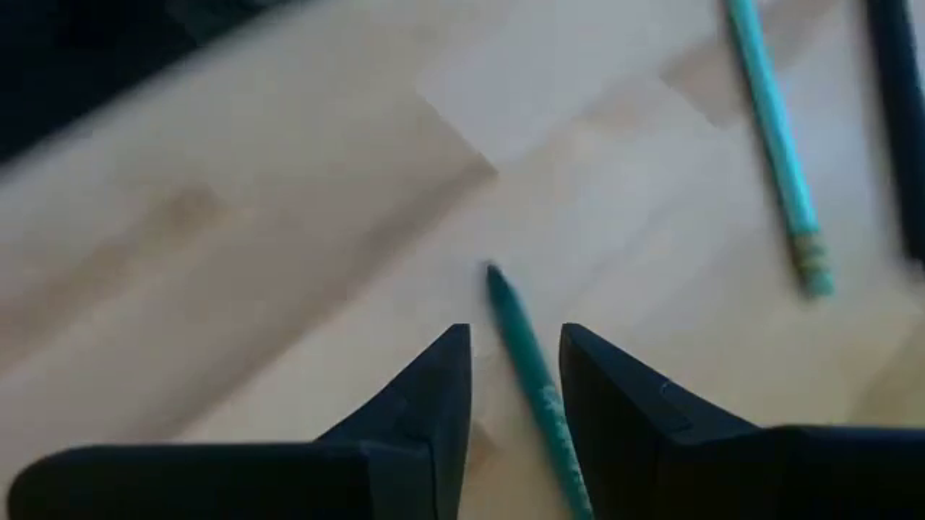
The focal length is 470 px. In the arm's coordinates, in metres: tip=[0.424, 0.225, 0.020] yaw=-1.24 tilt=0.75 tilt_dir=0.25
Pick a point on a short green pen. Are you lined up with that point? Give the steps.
Short green pen: at (529, 379)
Where the gripper would land if lowered straight down: (504, 357)
Offset right in the picture ≈ 0.007 m
Offset up in the picture ≈ -0.005 m
Picture right, in the arm's axes = (cos(yaw), sin(yaw)) = (cos(-1.24), sin(-1.24)) = (0.325, -0.946)
Picture up, in the arm's axes = (-sin(yaw), cos(yaw)) = (0.946, 0.325)
Move = offset right × picture right + offset up × picture up = 0.007 × (0.325, -0.946) + (-0.005) × (0.946, 0.325) = (-0.002, -0.008) m
Target = tip + move = (0.424, 0.225) + (-0.002, -0.008) = (0.422, 0.217) m
Length of the move = √((-0.002)² + (-0.008)²) = 0.008 m
Lined up (within 0.02 m)? 0.008 < 0.02, so yes
